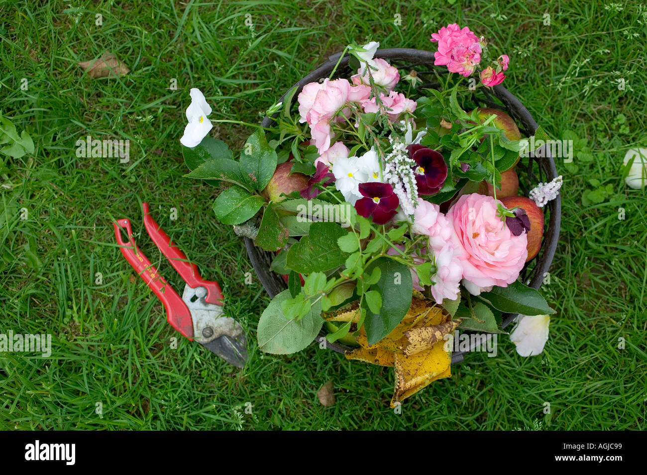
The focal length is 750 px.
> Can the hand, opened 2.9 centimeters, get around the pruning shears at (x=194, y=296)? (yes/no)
No
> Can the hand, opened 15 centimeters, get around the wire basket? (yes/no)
No
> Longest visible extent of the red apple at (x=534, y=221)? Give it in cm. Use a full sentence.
The estimated length of the red apple at (x=534, y=221) is 6.0 centimeters.
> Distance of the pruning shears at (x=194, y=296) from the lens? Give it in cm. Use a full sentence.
The distance from the camera to the pruning shears at (x=194, y=296) comes out to 89.8 centimeters.
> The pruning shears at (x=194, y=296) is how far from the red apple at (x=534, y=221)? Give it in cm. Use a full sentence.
The estimated distance from the pruning shears at (x=194, y=296) to the red apple at (x=534, y=221) is 40.3 centimeters.
